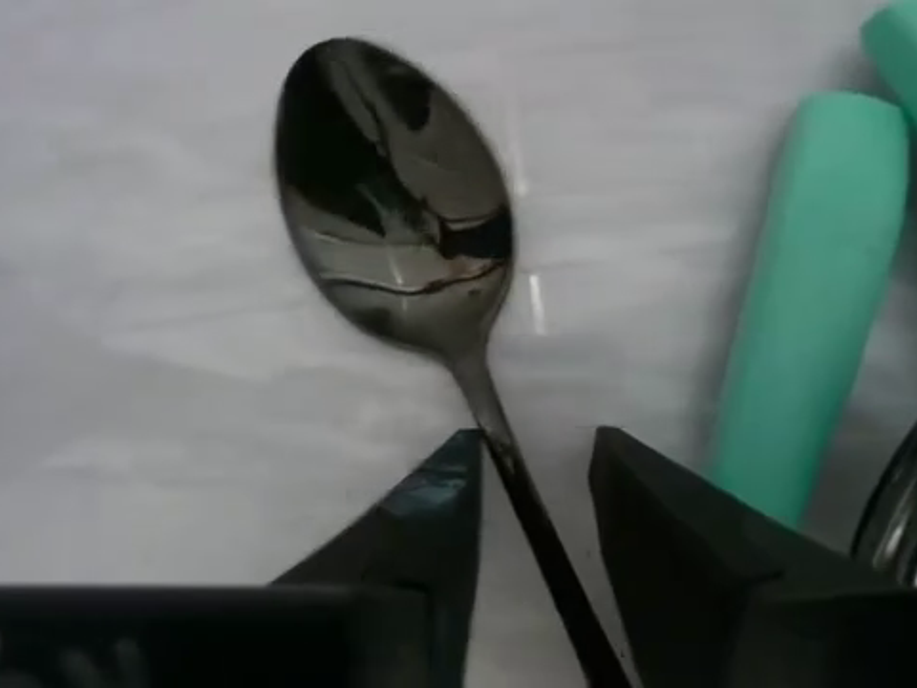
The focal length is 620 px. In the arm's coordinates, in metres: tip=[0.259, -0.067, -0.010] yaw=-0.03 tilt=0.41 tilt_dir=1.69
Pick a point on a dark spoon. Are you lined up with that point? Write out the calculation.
Dark spoon: at (402, 201)
Going straight down, the gripper lands at: (530, 457)
Gap right in the image ≈ -0.021 m
Gap up in the image ≈ 0.043 m
Image right, in the arm's axes = (cos(yaw), sin(yaw)) = (cos(-0.03), sin(-0.03)) = (1.000, -0.030)
Image up, in the arm's axes = (-sin(yaw), cos(yaw)) = (0.030, 1.000)
Move = gap right * image right + gap up * image up = -0.021 * (1.000, -0.030) + 0.043 * (0.030, 1.000) = (-0.020, 0.044) m
New position = tip + move = (0.259, -0.067) + (-0.020, 0.044) = (0.239, -0.023) m
Length of the move = sqrt((-0.020)^2 + 0.044^2) = 0.048 m
Lined up (within 0.02 m)? 0.048 >= 0.02, so no
